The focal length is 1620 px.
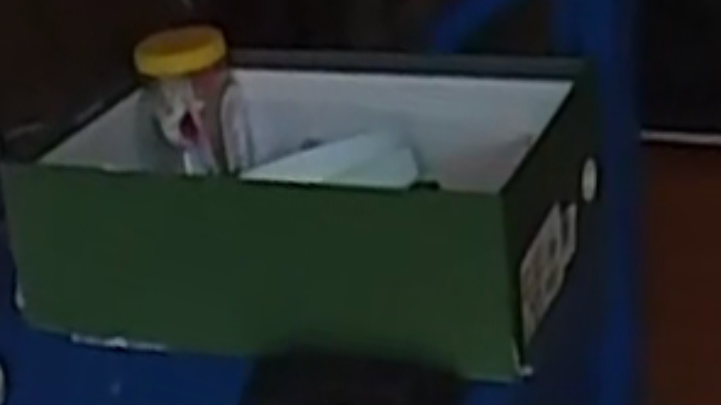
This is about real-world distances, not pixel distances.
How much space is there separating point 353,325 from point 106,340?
0.148 metres

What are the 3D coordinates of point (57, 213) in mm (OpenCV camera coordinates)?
(-172, 6, 915)

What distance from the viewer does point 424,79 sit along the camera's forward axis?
1.003 m

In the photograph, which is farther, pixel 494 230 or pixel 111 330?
pixel 111 330

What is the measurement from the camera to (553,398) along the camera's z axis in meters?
1.106

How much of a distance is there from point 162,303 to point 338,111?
18.2 cm

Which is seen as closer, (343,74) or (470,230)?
(470,230)

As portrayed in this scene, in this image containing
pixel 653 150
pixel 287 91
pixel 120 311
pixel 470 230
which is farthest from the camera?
pixel 653 150

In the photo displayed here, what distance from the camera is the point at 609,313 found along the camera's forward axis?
1.088 metres

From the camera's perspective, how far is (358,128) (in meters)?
1.014

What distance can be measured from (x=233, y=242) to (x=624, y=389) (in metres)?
0.418

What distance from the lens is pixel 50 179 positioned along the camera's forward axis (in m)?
0.908

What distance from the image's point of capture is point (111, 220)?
35.39 inches

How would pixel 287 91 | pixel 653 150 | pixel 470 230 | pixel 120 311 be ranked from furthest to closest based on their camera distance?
pixel 653 150, pixel 287 91, pixel 120 311, pixel 470 230

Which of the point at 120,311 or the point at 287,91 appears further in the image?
the point at 287,91

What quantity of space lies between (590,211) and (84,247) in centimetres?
30.0

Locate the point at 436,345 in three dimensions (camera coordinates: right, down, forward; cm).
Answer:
(4.4, 8.2, 93.3)

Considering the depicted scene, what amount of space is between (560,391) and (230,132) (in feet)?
0.938

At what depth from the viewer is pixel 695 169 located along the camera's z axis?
150.8cm

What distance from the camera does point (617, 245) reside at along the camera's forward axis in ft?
3.391

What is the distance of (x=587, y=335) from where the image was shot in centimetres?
108.6

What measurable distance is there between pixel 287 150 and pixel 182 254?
200mm

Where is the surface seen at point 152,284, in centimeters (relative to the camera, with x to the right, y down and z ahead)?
(-11.7, 4.6, 90.8)
